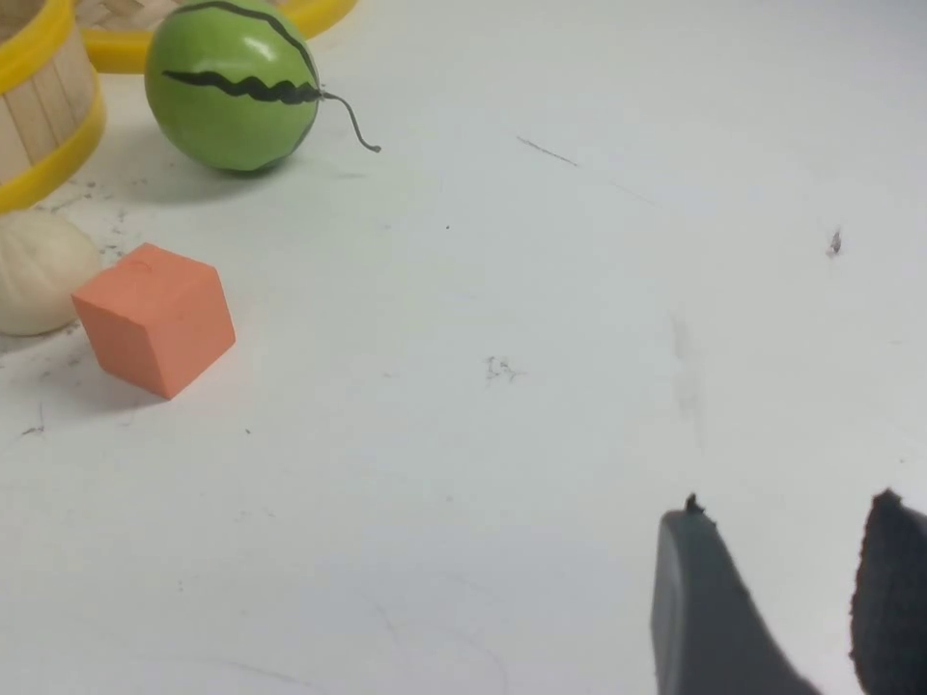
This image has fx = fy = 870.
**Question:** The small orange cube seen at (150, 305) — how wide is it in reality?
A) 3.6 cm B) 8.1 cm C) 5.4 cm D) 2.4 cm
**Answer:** C)

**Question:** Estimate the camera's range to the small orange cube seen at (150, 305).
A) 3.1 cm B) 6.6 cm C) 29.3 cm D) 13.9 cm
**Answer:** C)

